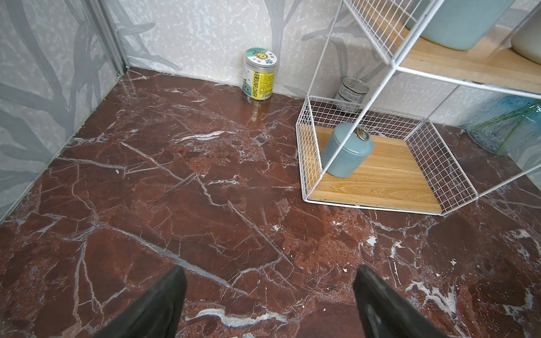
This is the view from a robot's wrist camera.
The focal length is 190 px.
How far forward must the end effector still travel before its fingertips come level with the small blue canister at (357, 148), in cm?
24.0 centimetres
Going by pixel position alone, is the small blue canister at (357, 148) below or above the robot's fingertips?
above
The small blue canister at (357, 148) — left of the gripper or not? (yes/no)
no
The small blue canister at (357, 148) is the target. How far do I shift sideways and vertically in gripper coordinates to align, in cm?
right by 15.1 centimetres, then down by 3.0 centimetres
